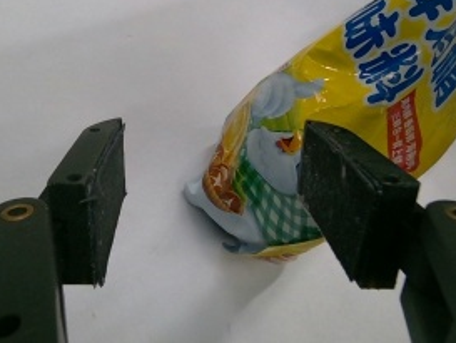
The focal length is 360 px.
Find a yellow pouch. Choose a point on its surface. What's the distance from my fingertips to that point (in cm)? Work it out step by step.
Where the fingertips would meet: at (209, 148), depth ≈ 11.2 cm
Yellow pouch: at (358, 84), depth ≈ 14.5 cm
Ahead = object depth - fingertip depth = 14.5 - 11.2 = 3.3 cm
Right of the fingertips ≈ 6.3 cm
Down from the fingertips ≈ -2.5 cm
Distance = √(ahead² + right² + down²) = √(3.3² + 6.3² + (-2.5)²) = 7.5 cm
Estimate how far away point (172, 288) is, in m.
0.186
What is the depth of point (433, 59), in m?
0.132
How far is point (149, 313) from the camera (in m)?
0.176
